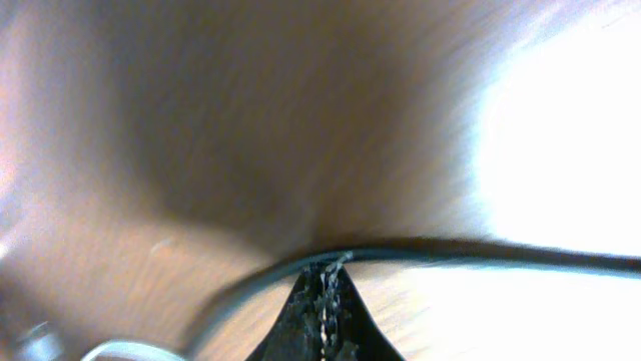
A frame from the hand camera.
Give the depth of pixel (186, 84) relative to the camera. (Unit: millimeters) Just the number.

79

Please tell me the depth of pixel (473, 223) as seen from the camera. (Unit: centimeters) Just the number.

7.8

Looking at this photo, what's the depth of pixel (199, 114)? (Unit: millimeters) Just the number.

82

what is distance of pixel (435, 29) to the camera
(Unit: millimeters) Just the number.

60

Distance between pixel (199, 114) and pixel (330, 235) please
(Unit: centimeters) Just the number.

4.7

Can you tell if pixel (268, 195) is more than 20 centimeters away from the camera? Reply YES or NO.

NO

